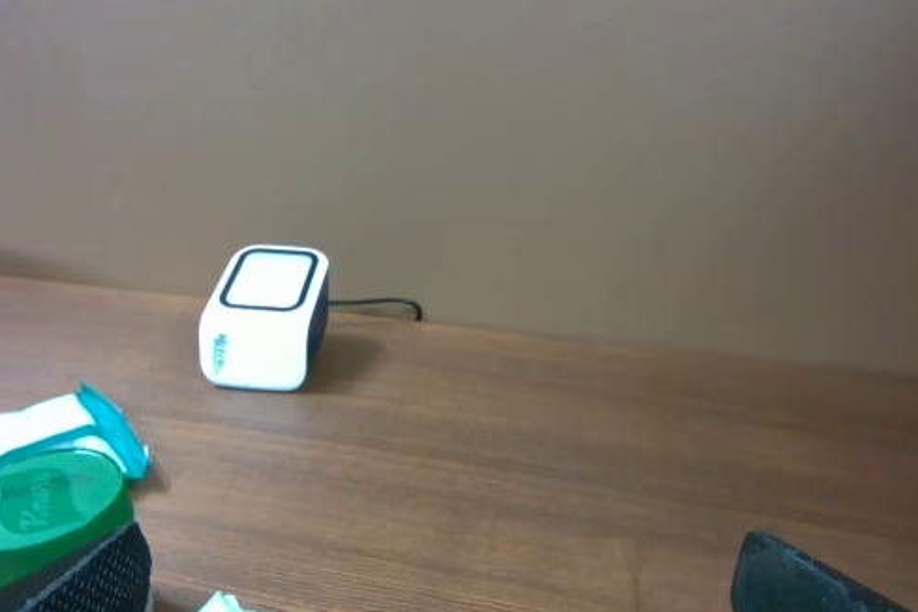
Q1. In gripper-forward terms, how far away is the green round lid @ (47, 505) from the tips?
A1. Something like 12.7 cm.

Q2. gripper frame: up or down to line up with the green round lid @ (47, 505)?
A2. It's down.

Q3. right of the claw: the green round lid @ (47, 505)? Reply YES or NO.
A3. NO

